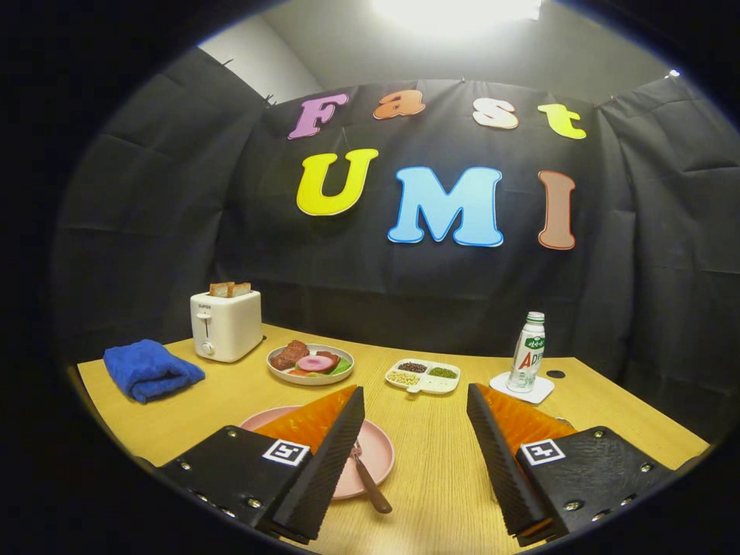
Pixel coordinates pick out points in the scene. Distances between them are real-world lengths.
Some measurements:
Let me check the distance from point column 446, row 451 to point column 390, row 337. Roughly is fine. Roughly 54 centimetres.
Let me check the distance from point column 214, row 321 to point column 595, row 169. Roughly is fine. Roughly 134 centimetres.
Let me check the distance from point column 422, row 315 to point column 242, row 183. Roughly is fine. Roughly 104 centimetres.
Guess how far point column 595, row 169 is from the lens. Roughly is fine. The depth is 58 centimetres.
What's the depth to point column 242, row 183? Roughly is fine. Maybe 101 centimetres.
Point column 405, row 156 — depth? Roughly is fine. Estimated at 80 centimetres.
